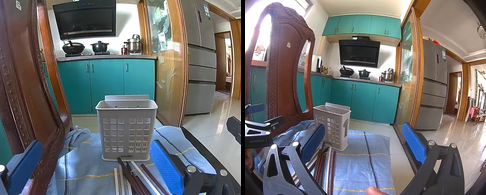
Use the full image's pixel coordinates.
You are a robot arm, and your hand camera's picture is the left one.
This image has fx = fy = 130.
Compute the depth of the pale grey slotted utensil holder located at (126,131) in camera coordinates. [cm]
30.7
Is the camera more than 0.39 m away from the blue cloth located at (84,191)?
no
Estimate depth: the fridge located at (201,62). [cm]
156.2
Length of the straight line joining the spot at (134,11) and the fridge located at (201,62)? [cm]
132.9
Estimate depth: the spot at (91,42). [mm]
1890
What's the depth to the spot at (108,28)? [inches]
71.6
